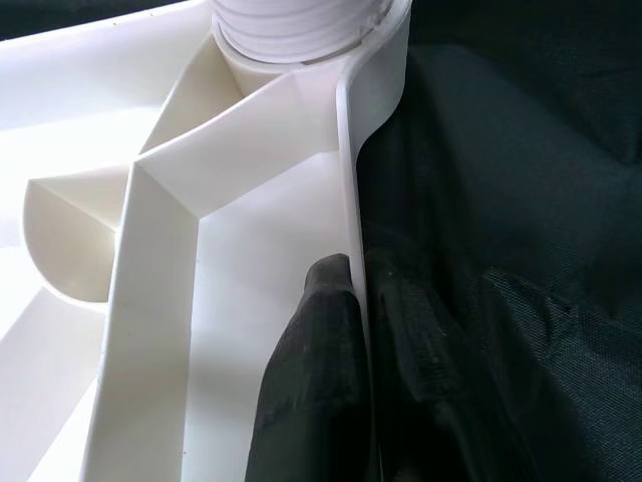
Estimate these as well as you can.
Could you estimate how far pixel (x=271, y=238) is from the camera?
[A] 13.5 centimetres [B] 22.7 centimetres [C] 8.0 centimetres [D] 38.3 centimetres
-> A
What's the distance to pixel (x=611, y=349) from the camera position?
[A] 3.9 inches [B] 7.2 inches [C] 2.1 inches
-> A
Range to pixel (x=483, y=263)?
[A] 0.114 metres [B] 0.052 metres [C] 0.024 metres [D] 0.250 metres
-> A
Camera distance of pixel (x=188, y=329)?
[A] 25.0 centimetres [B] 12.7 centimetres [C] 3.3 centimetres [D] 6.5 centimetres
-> B
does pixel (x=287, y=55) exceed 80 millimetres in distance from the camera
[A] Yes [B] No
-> A
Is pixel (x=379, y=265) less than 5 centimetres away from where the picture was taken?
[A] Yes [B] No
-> B
